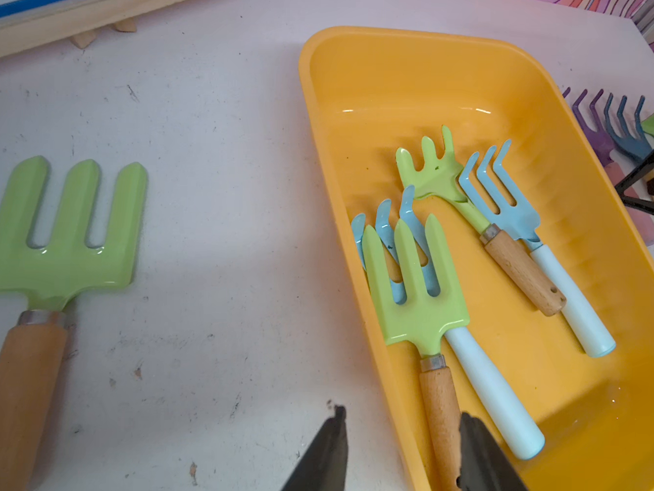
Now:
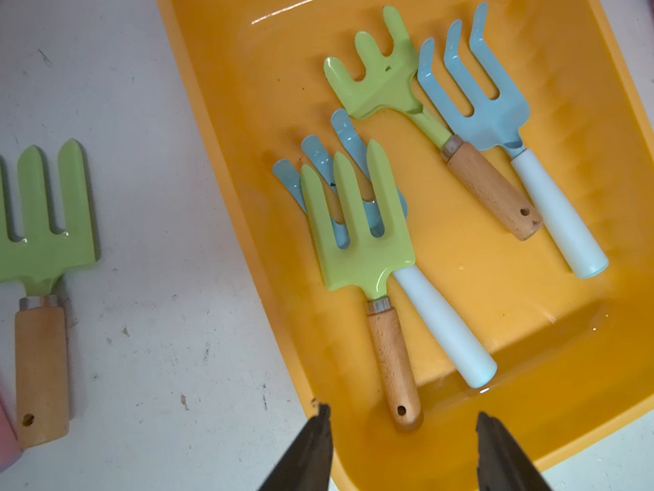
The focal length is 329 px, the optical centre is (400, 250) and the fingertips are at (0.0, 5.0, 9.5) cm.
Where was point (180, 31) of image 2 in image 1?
[316, 93]
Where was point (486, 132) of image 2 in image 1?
[510, 228]
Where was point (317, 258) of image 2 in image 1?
[377, 311]
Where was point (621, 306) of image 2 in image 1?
[627, 386]
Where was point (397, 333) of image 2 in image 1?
[453, 392]
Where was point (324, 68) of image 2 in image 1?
[396, 155]
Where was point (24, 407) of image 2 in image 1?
out of view
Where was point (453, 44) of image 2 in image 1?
[484, 162]
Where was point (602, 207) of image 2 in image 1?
[602, 297]
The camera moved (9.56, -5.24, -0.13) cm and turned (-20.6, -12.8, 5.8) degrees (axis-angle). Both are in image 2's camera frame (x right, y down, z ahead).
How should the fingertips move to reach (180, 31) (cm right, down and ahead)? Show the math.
Same point in image 1: (316, 93)
Lens distortion: small
With the camera's turn undone = (316, 93) rotated by (20.6, 12.8, -5.8) degrees = (353, -70)
Disparity in x = 353 − 180 = 173 px
Pixels from centre = 353 − 400 = -47 px
Depth = (focal length × move right − pixels from centre × move ahead) ÷ disparity = (329 × 9.56 − (-47) × (-0.13)) ÷ 173 = (3145.24 − 6.11) ÷ 173 = 3139.13 ÷ 173 = 18.1 cm
Right of the camera ≈ -12.1 cm
Down from the camera ≈ -11.3 cm
Offset = (right, down, depth) − fingertips = (-12.1, -11.3, 18.1) − (0.0, 5.0, 9.5) = (-12.1, -16.3, 8.6) cm
Would closing now pinch that exact spot? no
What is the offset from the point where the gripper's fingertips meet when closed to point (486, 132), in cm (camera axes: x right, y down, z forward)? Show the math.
Same point in image 1: (510, 228)
Lens distortion: small
With the camera's turn undone = (510, 228) rotated by (20.6, 12.8, -5.8) degrees = (608, 71)
Disparity in x = 608 − 486 = 122 px
Pixels from centre = 608 − 400 = 208 px
Depth = (focal length × move right − pixels from centre × move ahead) ÷ disparity = (329 × 9.56 − 208 × (-0.13)) ÷ 122 = (3145.24 − (-27.04)) ÷ 122 = 3172.28 ÷ 122 = 26.0 cm
Right of the camera ≈ 6.8 cm
Down from the camera ≈ -8.8 cm
Offset = (right, down, depth) − fingertips = (6.8, -8.8, 26.0) − (0.0, 5.0, 9.5) = (6.8, -13.8, 16.5) cm
Would closing now pinch that exact spot? no
